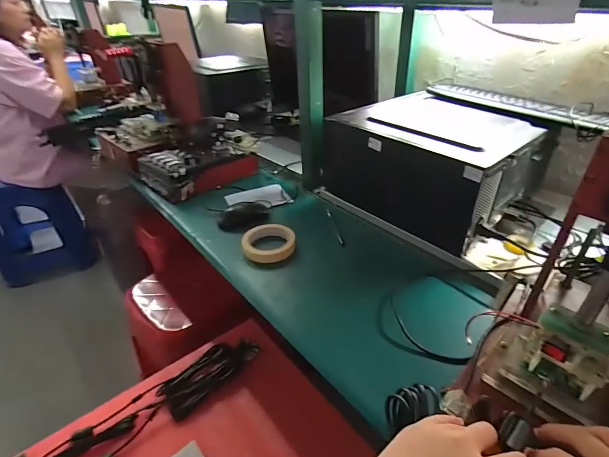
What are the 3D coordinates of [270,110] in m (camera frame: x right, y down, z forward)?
(-0.119, -0.440, 1.294)

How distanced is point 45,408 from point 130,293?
0.667 meters

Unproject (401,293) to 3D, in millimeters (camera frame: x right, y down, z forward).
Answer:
(162, 107, 555)

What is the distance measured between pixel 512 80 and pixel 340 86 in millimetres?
506

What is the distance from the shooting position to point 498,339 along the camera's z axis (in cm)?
39.0

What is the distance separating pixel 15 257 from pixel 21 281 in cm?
11.0

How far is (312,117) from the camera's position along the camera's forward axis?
76.9cm

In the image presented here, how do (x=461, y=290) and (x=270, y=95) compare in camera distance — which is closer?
(x=461, y=290)

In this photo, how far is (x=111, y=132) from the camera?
1066mm

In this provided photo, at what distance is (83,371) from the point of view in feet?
4.329

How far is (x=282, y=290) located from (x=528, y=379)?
1.291 feet

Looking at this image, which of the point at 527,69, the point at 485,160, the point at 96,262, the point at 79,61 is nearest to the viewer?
the point at 485,160

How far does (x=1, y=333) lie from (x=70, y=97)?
940mm

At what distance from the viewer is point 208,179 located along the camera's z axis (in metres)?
0.883

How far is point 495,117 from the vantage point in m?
0.678

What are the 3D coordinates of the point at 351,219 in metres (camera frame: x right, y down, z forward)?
(0.106, -0.019, 0.747)

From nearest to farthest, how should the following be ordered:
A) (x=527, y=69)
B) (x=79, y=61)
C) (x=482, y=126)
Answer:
(x=482, y=126), (x=527, y=69), (x=79, y=61)

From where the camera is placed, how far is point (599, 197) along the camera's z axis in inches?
11.35

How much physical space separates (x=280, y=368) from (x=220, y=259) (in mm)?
263

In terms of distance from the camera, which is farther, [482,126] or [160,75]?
[160,75]

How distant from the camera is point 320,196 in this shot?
84.1cm

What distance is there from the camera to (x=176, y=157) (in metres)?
0.876

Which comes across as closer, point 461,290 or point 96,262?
point 461,290
